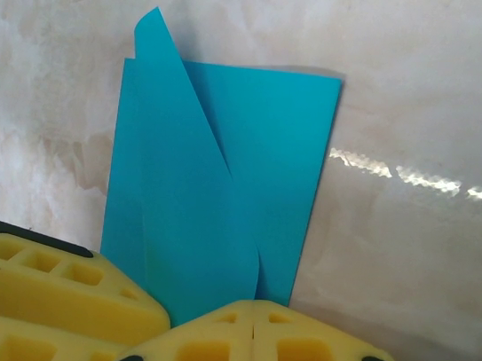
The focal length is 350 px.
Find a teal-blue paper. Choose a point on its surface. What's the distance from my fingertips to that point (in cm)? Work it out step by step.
Where the fingertips would meet: pixel (255, 318), depth ≈ 9.3 cm
Teal-blue paper: pixel (198, 213), depth ≈ 9.9 cm
Forward = object depth - fingertip depth = 9.9 - 9.3 = 0.6 cm
Right of the fingertips ≈ -1.6 cm
Down from the fingertips ≈ -2.8 cm
Total distance = √(forward² + right² + down²) = √(0.6² + (-1.6)² + (-2.8)²) = 3.3 cm
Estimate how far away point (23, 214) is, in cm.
20.9
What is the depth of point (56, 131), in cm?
17.6
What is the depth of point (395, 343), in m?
0.074
